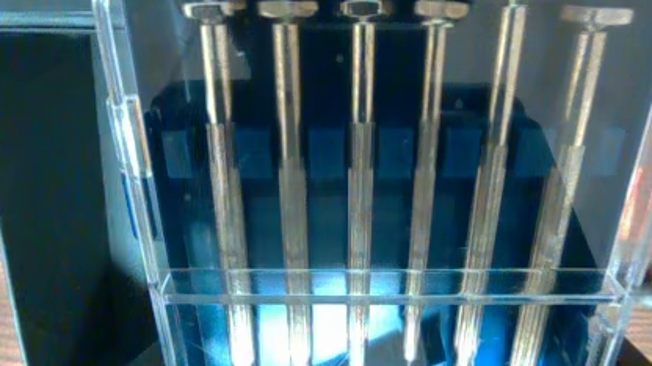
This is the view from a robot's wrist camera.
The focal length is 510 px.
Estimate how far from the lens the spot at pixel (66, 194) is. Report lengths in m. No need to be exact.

0.24

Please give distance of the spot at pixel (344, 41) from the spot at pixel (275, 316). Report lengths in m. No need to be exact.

0.04

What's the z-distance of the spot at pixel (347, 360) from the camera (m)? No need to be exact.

0.08

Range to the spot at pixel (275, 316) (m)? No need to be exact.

0.08

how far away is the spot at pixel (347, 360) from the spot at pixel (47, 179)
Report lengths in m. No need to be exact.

0.19

